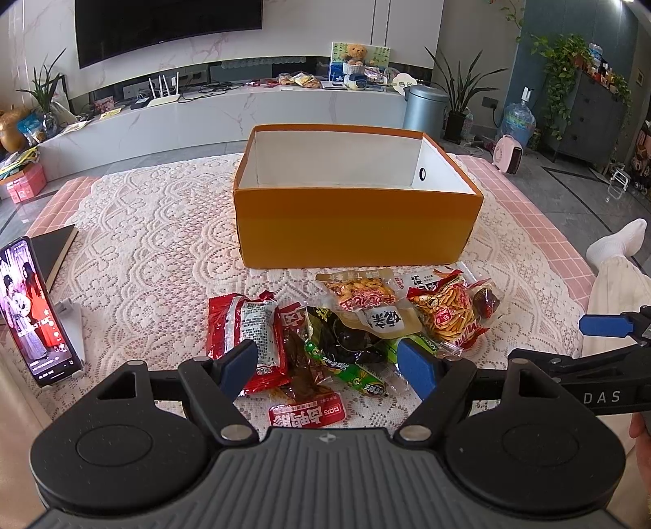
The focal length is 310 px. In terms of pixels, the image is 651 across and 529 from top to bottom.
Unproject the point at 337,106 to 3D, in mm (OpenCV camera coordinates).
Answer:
(72, -945, 1652)

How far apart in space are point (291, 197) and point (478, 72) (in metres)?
2.293

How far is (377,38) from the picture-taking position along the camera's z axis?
5.173ft

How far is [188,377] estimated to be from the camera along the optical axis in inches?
3.19

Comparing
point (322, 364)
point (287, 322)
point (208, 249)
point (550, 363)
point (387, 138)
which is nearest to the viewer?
point (550, 363)

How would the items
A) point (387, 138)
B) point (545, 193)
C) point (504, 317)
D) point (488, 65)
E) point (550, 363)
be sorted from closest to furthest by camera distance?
point (550, 363), point (504, 317), point (387, 138), point (545, 193), point (488, 65)

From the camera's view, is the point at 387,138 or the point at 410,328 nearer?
the point at 410,328

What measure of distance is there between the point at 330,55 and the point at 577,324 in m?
1.962

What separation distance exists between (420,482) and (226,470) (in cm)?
3.7

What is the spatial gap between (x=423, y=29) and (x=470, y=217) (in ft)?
6.589

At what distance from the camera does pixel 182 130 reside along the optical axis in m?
1.534

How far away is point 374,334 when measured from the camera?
0.267 metres

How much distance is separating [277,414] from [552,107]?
3007 mm

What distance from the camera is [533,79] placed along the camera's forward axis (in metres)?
1.773

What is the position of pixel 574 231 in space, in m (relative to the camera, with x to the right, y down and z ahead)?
(1.424, -0.201, 1.309)

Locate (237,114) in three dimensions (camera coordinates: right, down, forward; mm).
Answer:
(-512, -869, 1565)

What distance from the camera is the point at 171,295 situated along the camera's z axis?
0.345 m

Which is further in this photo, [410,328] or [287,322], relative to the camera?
[287,322]

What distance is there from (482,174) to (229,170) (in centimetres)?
58.5

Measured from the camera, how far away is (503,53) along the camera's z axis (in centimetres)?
166.8

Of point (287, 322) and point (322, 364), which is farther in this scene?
point (287, 322)

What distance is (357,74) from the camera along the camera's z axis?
5.347 ft

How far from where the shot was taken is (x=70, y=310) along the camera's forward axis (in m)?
0.295
